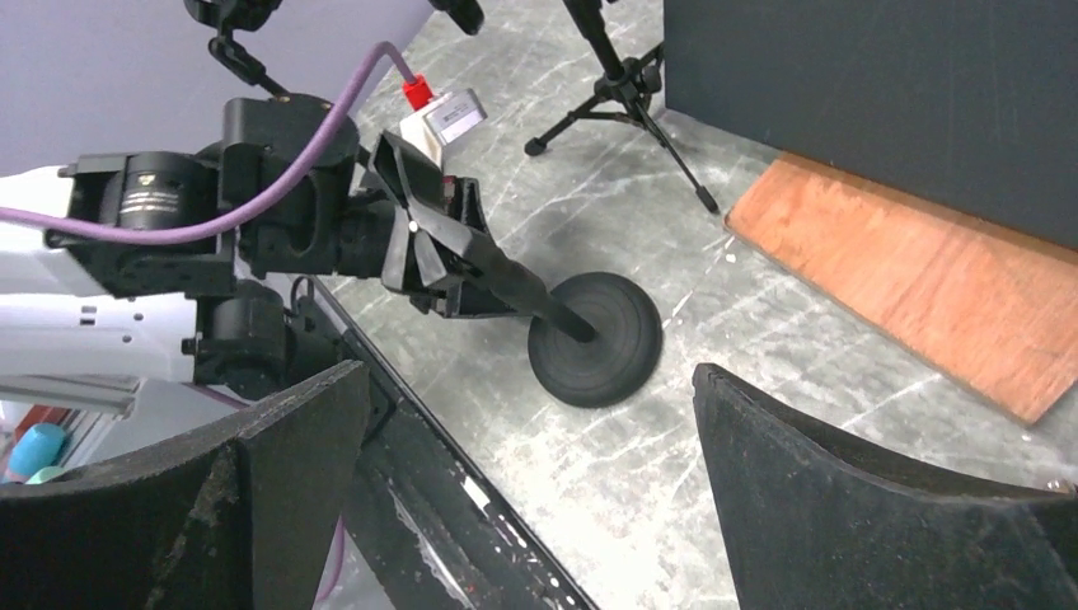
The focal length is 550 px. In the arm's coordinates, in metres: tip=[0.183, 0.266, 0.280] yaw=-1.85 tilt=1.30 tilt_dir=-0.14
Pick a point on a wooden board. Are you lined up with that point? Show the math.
Wooden board: pixel (964, 286)
Where the gripper would land if lowered vertically: (725, 469)
Offset right in the image ≈ 0.156 m
Offset up in the image ≈ 0.097 m
Image right, in the arm's axes = (cos(yaw), sin(yaw)) = (cos(-1.85), sin(-1.85)) = (-0.276, -0.961)
Image up, in the arm's axes = (-sin(yaw), cos(yaw)) = (0.961, -0.276)
Move = offset right * image right + offset up * image up = 0.156 * (-0.276, -0.961) + 0.097 * (0.961, -0.276) = (0.050, -0.177) m
Target = tip + move = (0.183, 0.266) + (0.050, -0.177) = (0.233, 0.089) m
Distance to move = sqrt(0.050^2 + (-0.177)^2) = 0.184 m
Lined up (within 0.02 m)? 0.184 >= 0.02, so no
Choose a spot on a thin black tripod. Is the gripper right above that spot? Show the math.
Thin black tripod: pixel (631, 81)
Where the gripper would land if lowered vertically: (725, 469)
Offset right in the image ≈ -0.022 m
Offset up in the image ≈ 0.285 m
Image right, in the arm's axes = (cos(yaw), sin(yaw)) = (cos(-1.85), sin(-1.85)) = (-0.276, -0.961)
Image up, in the arm's axes = (-sin(yaw), cos(yaw)) = (0.961, -0.276)
Move = offset right * image right + offset up * image up = -0.022 * (-0.276, -0.961) + 0.285 * (0.961, -0.276) = (0.280, -0.058) m
Target = tip + move = (0.183, 0.266) + (0.280, -0.058) = (0.463, 0.208) m
Distance to move = sqrt(0.280^2 + (-0.058)^2) = 0.286 m
Lined up (within 0.02 m)? 0.286 >= 0.02, so no
